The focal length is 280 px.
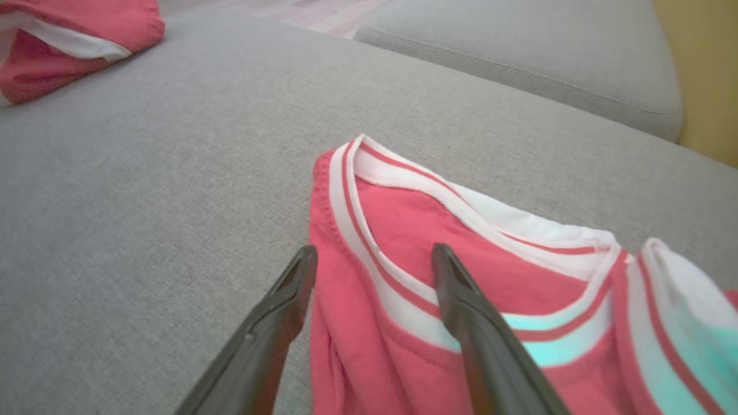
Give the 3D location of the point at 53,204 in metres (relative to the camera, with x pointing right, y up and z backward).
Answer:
(-0.209, 0.018, -0.178)

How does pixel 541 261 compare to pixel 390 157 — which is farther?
pixel 390 157

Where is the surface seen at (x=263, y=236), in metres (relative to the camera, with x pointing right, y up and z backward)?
(-0.059, -0.003, -0.159)

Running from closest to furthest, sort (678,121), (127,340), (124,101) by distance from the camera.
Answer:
(127,340), (124,101), (678,121)

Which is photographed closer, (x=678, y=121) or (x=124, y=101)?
(x=124, y=101)

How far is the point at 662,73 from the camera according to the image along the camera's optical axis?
16.16 inches

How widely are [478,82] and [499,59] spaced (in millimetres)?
190

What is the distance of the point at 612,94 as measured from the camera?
1.246ft

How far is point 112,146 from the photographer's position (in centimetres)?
20.7

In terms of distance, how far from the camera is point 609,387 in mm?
88

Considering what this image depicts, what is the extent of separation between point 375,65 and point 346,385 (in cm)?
29.8

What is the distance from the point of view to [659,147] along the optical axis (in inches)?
9.23

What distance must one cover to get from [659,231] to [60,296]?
1.137 ft

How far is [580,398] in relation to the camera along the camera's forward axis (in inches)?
3.41

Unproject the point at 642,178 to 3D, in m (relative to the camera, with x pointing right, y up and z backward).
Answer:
(0.198, 0.038, -0.198)

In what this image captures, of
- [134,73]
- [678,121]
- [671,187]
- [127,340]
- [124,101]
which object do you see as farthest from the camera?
[678,121]

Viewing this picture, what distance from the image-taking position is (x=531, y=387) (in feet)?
0.191

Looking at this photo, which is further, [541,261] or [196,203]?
[196,203]

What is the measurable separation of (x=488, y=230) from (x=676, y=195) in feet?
0.586

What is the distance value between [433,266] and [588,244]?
0.088 m

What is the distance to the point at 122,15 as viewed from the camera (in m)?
0.297

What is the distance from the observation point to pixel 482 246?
0.386ft

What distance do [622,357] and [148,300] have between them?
202 millimetres
